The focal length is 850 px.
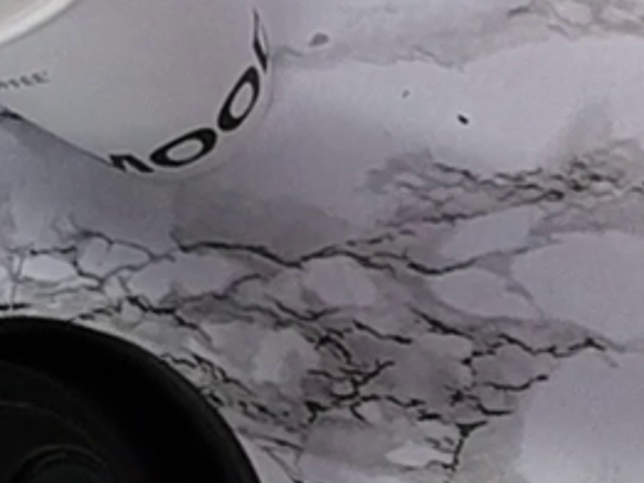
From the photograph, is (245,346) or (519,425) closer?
(519,425)

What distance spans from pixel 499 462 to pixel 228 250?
0.098m

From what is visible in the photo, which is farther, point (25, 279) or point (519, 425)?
point (25, 279)

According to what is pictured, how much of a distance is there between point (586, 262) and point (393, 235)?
2.11 inches

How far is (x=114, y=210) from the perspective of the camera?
0.260m

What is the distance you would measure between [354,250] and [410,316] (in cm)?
2.5

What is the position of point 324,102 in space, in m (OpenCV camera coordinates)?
(0.001, -0.042, 0.254)

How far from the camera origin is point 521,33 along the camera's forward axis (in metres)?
0.247

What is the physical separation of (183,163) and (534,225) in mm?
99

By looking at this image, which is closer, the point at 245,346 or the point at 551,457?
the point at 551,457

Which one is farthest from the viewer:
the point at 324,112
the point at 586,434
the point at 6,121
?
the point at 6,121

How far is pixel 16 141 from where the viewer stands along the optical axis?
0.910 ft

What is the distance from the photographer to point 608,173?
0.750 ft

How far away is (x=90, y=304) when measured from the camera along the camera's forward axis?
252 mm

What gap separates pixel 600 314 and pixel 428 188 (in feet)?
0.194

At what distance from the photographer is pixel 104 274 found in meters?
0.254

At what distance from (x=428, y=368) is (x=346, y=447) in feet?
0.099

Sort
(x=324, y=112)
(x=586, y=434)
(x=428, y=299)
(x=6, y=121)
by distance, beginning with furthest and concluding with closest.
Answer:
(x=6, y=121) → (x=324, y=112) → (x=428, y=299) → (x=586, y=434)

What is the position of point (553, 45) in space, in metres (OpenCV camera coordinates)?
(0.069, -0.058, 0.243)

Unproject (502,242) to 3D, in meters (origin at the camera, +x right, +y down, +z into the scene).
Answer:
(0.049, 0.000, 0.230)

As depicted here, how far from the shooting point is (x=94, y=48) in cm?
16.9

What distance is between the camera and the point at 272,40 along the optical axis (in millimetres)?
265

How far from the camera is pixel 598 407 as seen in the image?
21.1cm
